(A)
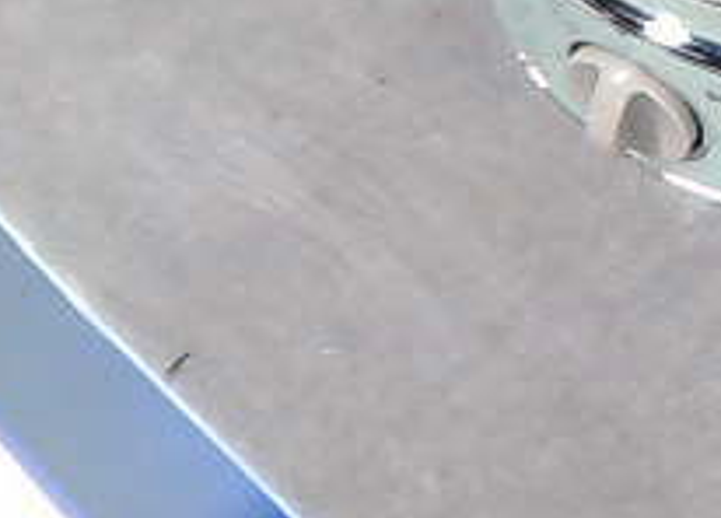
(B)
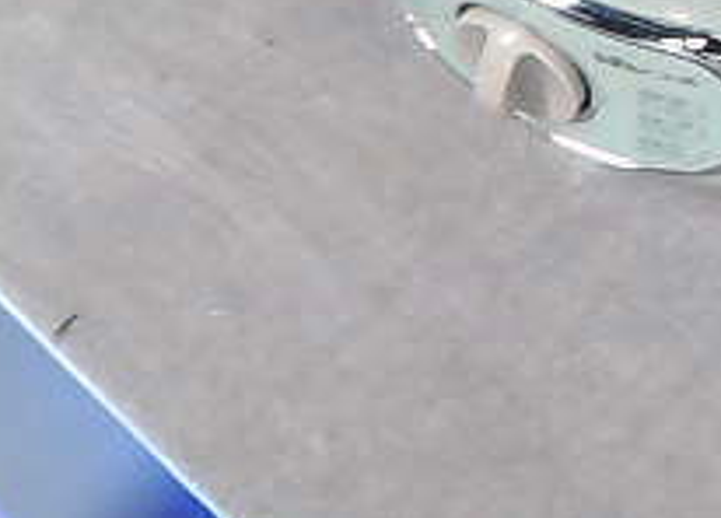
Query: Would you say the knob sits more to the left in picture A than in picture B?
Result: no
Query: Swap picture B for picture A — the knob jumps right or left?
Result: right
